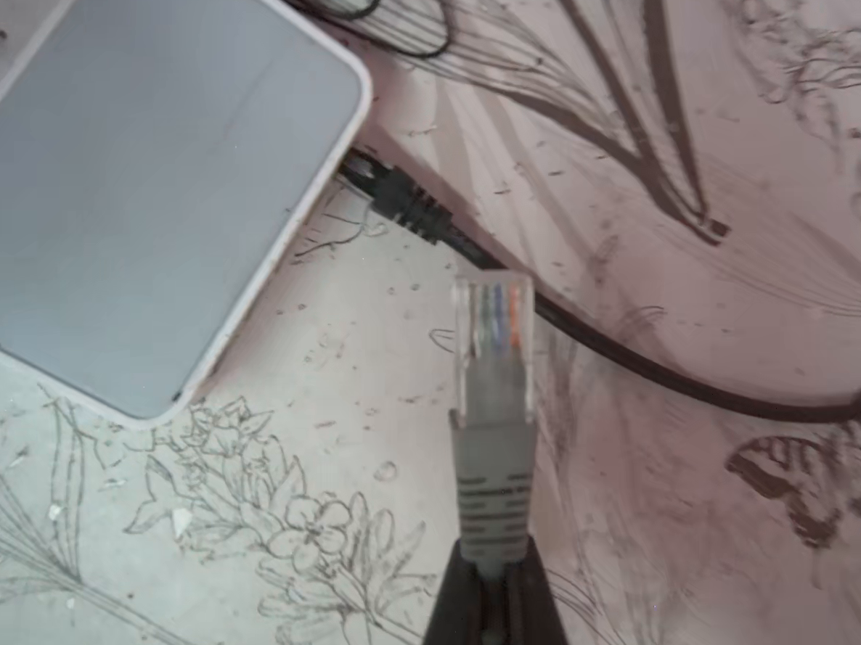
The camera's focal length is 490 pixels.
[request] If I'm looking through this camera, how far away is the grey plug? Roughly is fine. Spell it out.
[reply] Eight centimetres
[request] The switch located at (129, 162) to the grey plug located at (496, 351), how far? Roughly is fine. Spell it out.
[reply] Ten centimetres
[request] How far does the grey plug extend at its longest? Roughly is fine. Spell it out.
[reply] Five centimetres
[request] What's the distance to the switch from the camera position? Roughly is fine. Spell it out.
[reply] Twelve centimetres
